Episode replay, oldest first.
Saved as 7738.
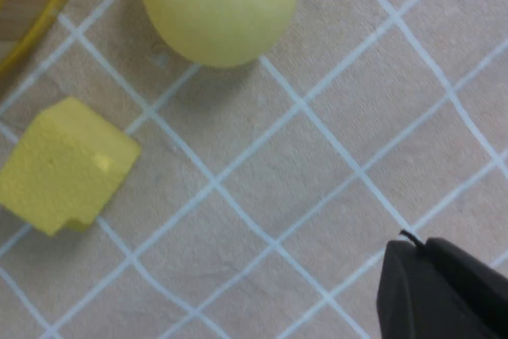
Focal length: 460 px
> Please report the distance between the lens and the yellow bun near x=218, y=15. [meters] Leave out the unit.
0.155
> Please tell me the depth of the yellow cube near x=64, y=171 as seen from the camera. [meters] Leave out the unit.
0.161
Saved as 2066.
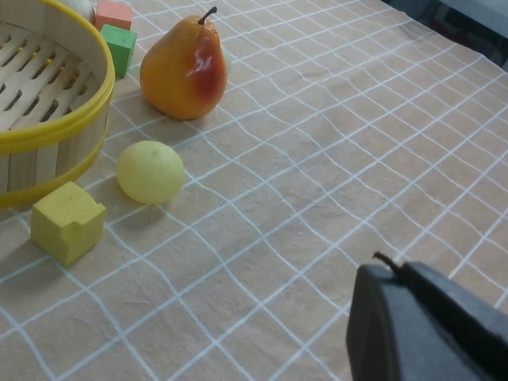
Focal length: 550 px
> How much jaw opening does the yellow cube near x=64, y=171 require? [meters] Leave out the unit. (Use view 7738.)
0.036
